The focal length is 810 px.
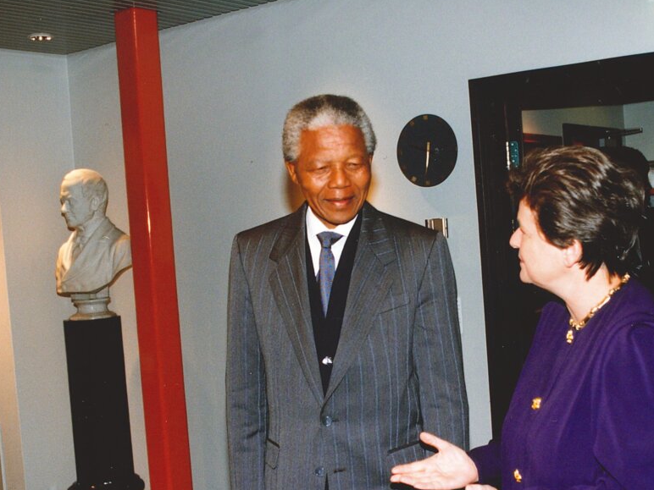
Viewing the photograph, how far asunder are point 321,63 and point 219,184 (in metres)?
0.89

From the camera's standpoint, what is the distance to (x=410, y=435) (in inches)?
81.5

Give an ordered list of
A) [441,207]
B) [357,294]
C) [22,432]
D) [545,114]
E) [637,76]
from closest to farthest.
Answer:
[357,294], [637,76], [441,207], [22,432], [545,114]

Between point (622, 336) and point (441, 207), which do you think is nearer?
point (622, 336)

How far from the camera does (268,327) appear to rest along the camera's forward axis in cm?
209

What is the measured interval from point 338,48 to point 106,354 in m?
1.96

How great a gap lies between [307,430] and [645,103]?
4.21 metres

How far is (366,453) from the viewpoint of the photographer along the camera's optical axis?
78.7 inches

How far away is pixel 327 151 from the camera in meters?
2.07

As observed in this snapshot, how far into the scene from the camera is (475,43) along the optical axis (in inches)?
136

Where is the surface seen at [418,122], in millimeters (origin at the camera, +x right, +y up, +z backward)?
(414, 558, -3641)

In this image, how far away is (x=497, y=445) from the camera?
1.88m

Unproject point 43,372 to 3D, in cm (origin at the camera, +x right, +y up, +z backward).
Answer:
(-165, -74, -479)

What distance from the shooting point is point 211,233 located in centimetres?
440

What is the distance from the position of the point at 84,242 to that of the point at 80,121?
103 cm

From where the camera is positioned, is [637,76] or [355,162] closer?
[355,162]

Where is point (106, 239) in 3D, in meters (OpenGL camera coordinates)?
(-1.14, 0.03, -4.25)

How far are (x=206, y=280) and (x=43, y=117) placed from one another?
1.45m

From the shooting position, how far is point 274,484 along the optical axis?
2051 millimetres

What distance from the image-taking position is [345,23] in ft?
12.6

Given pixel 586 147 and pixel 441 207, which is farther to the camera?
pixel 441 207

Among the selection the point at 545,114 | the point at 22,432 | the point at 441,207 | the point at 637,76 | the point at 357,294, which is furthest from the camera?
the point at 545,114

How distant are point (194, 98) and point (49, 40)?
866 millimetres
